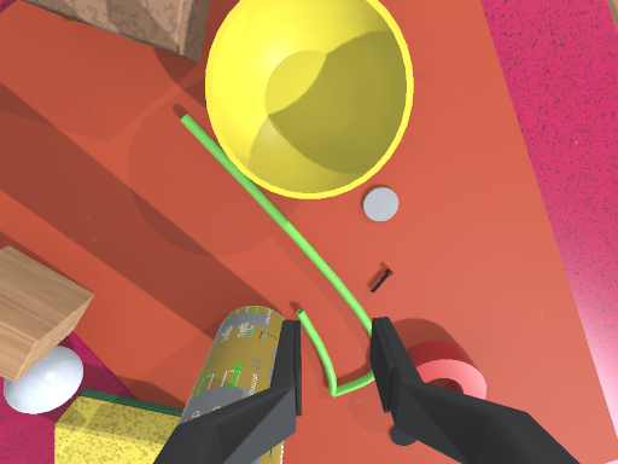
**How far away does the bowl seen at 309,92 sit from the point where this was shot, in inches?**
6.9 inches.

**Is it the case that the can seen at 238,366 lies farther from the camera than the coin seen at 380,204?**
No.

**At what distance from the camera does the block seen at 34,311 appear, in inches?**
7.5 inches.

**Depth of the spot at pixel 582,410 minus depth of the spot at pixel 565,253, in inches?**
1.7 inches.

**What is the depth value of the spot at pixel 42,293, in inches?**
7.9 inches.

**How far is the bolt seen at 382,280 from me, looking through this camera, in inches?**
8.5 inches.

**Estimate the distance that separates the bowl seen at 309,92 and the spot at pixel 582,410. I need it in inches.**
12.5 inches.

